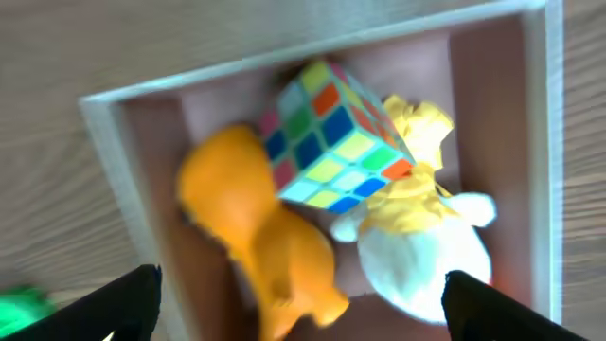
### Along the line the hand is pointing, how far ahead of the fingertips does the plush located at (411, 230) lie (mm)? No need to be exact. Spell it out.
Sixty-eight millimetres.

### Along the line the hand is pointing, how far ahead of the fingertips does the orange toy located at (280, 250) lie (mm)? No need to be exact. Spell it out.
Sixty-eight millimetres.

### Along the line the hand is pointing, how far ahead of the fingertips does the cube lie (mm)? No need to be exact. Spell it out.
Fifty-six millimetres.

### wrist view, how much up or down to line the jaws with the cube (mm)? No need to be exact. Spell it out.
Twenty-two millimetres up.

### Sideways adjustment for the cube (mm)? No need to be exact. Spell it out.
Fifteen millimetres right.

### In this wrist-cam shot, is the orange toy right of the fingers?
No.

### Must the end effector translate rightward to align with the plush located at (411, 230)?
Yes.

